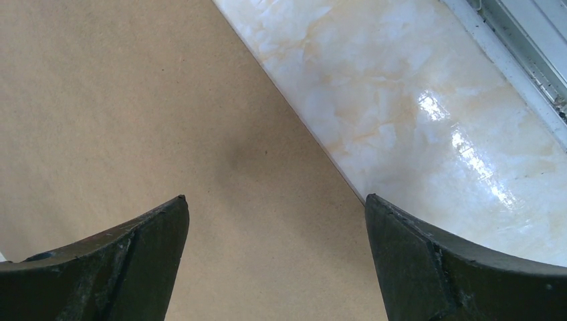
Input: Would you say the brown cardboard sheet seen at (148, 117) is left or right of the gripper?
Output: left
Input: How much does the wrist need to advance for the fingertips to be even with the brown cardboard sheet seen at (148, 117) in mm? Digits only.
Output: 59
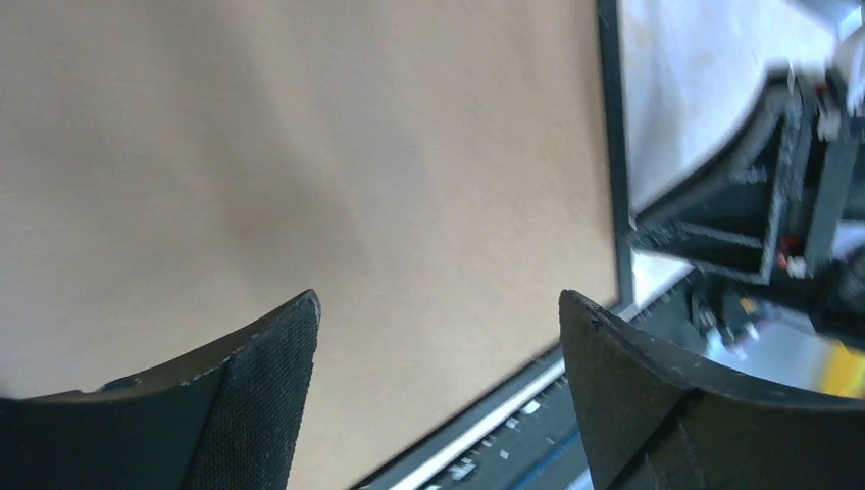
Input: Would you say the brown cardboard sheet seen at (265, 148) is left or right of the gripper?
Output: left
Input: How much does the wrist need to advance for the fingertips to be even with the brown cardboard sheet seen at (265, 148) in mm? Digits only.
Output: 65
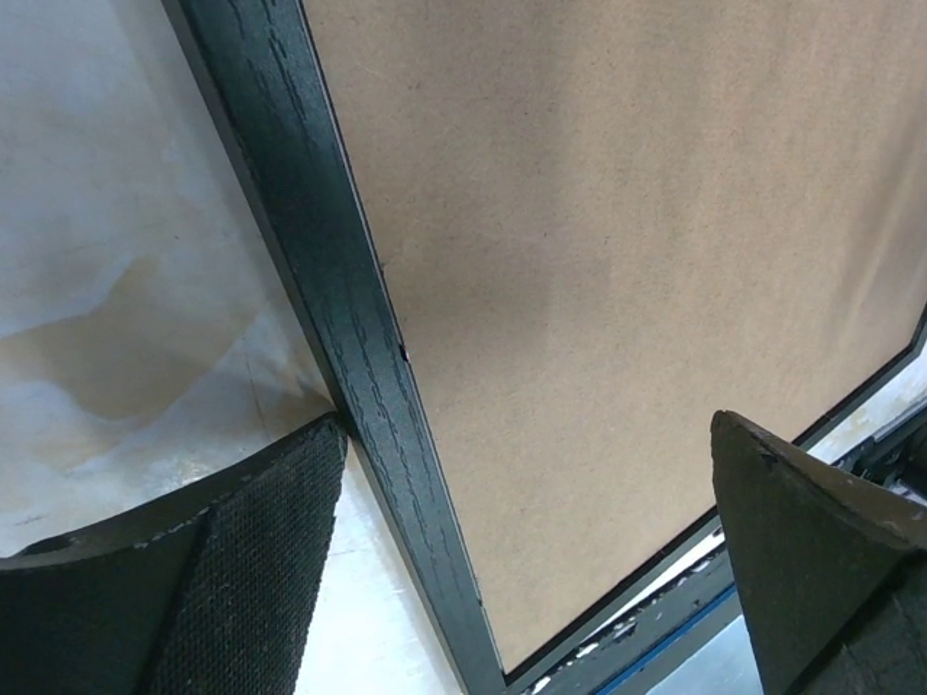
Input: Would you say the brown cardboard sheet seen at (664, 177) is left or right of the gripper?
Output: right
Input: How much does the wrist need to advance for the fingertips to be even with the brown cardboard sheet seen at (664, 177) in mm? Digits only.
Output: 67
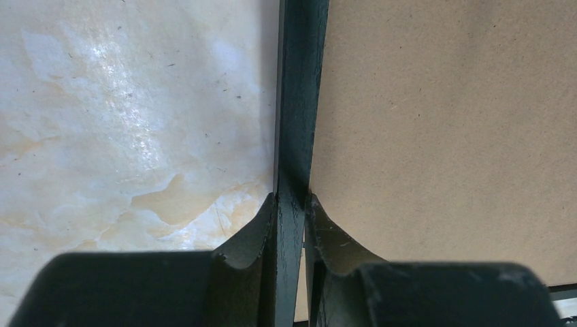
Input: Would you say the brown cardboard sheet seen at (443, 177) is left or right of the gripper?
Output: right
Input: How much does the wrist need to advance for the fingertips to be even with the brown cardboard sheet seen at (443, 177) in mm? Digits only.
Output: 15
